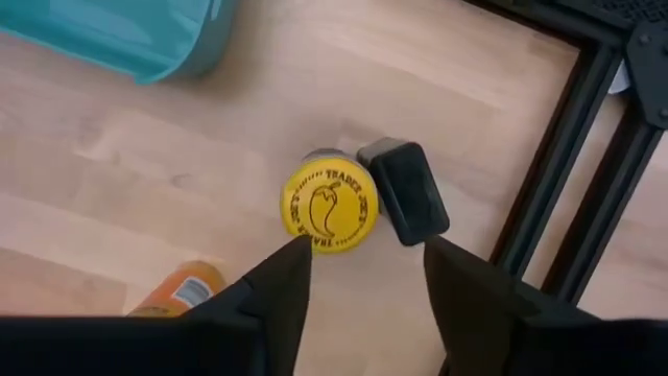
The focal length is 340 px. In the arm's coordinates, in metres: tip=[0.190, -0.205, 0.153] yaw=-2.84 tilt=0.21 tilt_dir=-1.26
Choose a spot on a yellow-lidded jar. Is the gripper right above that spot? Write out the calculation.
Yellow-lidded jar: pixel (329, 210)
Spot straight below the gripper: (358, 211)
Error right in the image ≈ -0.014 m
Error up in the image ≈ 0.001 m
Image right, in the arm's axes = (cos(yaw), sin(yaw)) = (cos(-2.84), sin(-2.84)) = (-0.955, -0.297)
Image up, in the arm's axes = (-sin(yaw), cos(yaw)) = (0.297, -0.955)
Move = error right × image right + error up × image up = -0.014 × (-0.955, -0.297) + 0.001 × (0.297, -0.955) = (0.014, 0.003) m
New position = tip + move = (0.190, -0.205) + (0.014, 0.003) = (0.204, -0.202) m
Distance to move = √(0.014² + 0.003²) = 0.014 m
Lined up (within 0.02 m)? 0.014 < 0.02, so yes
